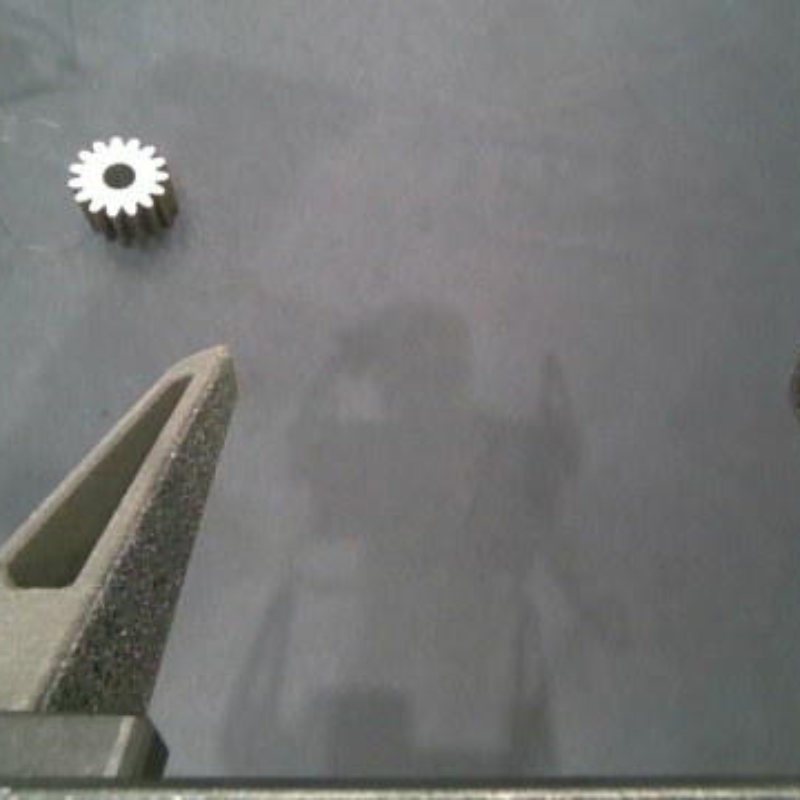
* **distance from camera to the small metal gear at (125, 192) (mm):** 323
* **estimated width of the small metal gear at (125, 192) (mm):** 40
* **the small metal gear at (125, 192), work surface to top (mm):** 26
